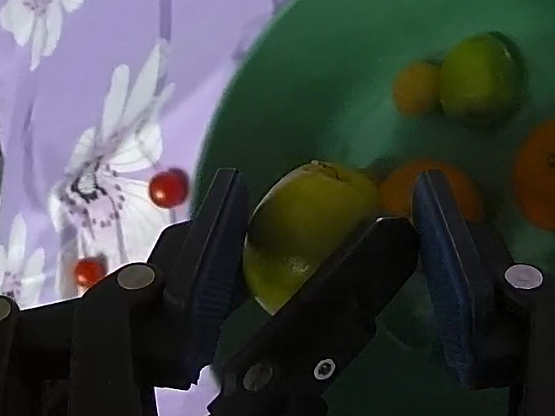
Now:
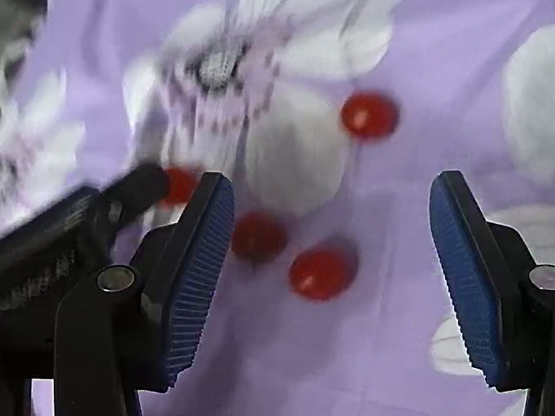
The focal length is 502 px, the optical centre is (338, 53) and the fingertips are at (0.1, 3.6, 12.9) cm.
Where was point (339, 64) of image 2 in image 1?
[143, 158]
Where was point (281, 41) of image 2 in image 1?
[115, 149]
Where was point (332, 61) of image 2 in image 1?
[138, 157]
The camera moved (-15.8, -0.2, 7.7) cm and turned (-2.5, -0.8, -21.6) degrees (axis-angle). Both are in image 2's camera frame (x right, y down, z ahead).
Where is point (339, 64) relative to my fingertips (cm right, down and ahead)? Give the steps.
In image 1: (143, 158)
Lens distortion: too large to triangulate
Depth ~ 28.1 cm
Right of the camera = (x - centre x) * depth / focal length = (339 - 338) * 28.1 / 502 = 0.1 cm
Down from the camera = (y - centre y) * depth / focal length = (64 - 53) * 28.1 / 502 = 0.6 cm
Offset = (right, down, depth) - fingertips = (0.1, 0.6, 28.1) - (0.1, 3.6, 12.9) = (0.0, -3.0, 15.2) cm
If I closed now, would that point be between the fingertips? no
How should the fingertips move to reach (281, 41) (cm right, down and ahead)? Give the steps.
In image 1: (115, 149)
Lens distortion: too large to triangulate
Depth ~ 30.4 cm
Right of the camera = (x - centre x) * depth / focal length = (281 - 338) * 30.4 / 502 = -3.5 cm
Down from the camera = (y - centre y) * depth / focal length = (41 - 53) * 30.4 / 502 = -0.7 cm
Offset = (right, down, depth) - fingertips = (-3.5, -0.7, 30.4) - (0.1, 3.6, 12.9) = (-3.6, -4.3, 17.5) cm
If I closed now, would that point be between the fingertips? no
